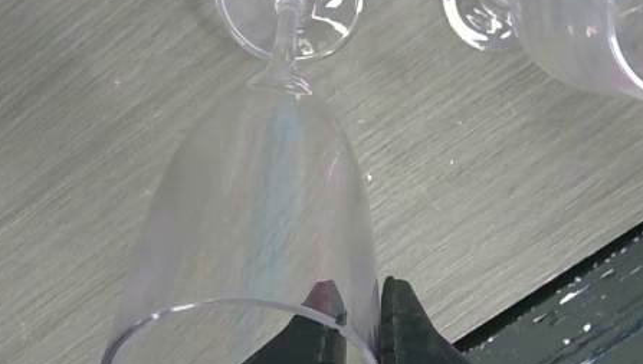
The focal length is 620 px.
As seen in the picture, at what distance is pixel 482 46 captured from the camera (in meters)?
0.344

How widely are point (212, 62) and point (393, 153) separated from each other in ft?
0.367

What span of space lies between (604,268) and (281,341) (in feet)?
1.140

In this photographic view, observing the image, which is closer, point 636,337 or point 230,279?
point 230,279

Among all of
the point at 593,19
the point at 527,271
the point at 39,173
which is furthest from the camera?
the point at 527,271

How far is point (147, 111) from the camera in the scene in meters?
0.347

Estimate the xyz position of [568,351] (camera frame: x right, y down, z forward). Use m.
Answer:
(0.169, 0.115, 0.406)

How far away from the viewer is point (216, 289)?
0.110 metres

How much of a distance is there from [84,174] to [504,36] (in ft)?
0.806

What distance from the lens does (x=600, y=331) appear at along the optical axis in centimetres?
40.2

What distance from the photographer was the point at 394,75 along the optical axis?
347mm

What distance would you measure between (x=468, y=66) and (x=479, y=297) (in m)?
0.147

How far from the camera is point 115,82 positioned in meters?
0.342

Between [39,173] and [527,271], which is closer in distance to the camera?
[39,173]

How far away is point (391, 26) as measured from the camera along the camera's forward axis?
0.339m

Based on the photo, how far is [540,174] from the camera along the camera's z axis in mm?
368

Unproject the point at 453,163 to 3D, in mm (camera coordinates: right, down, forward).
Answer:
(79, -11, 364)
